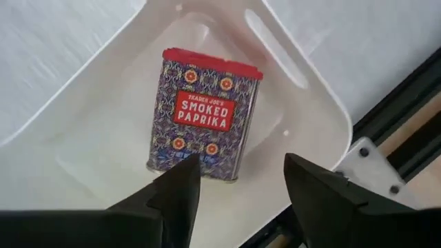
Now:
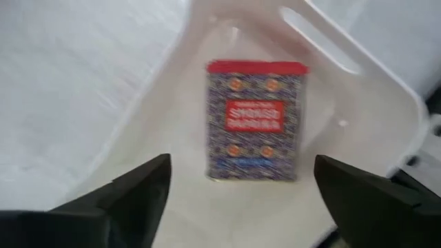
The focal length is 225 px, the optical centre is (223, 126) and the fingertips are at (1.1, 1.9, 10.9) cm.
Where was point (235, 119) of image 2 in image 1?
[185, 111]
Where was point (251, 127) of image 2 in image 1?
[200, 123]
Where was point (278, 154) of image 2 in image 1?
[222, 153]
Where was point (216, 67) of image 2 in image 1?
[173, 56]
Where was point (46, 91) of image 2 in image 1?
out of view
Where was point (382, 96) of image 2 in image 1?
[322, 113]
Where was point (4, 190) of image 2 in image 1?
out of view
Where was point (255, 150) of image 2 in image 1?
[200, 146]
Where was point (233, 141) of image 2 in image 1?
[179, 134]
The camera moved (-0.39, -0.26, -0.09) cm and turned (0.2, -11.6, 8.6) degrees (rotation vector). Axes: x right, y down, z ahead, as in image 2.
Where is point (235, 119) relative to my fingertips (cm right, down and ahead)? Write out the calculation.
In image 1: (185, 111)
Lens distortion: small
Corrected for the turn = (185, 111) rotated by (-0.2, 11.6, -8.6) degrees = (229, 114)
Disparity in x = 229 − 235 = -6 px, too small to triangulate
Depth ≈ 14.5 cm
Right of the camera = (x − centre x) × depth / focal length = (235 − 223) × 14.5 / 225 = 0.8 cm
Down from the camera = (y − centre y) × depth / focal length = (119 − 126) × 14.5 / 225 = -0.5 cm
From the fingertips = (right, down, depth) − fingertips = (0.8, -0.5, 14.5) − (1.1, 1.9, 10.9) = (-0.3, -2.4, 3.6) cm
Is that point where the fingertips would close? no
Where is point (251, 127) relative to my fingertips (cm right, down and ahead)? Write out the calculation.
In image 1: (200, 123)
Lens distortion: small
Corrected for the turn = (200, 123) rotated by (-0.2, 11.6, -8.6) degrees = (245, 124)
Disparity in x = 245 − 251 = -6 px, too small to triangulate
Depth ≈ 14.6 cm
Right of the camera = (x − centre x) × depth / focal length = (251 − 223) × 14.6 / 225 = 1.8 cm
Down from the camera = (y − centre y) × depth / focal length = (127 − 126) × 14.6 / 225 = 0.1 cm
From the fingertips = (right, down, depth) − fingertips = (1.8, 0.1, 14.6) − (1.1, 1.9, 10.9) = (0.7, -1.8, 3.7) cm
Is that point where the fingertips would close? no
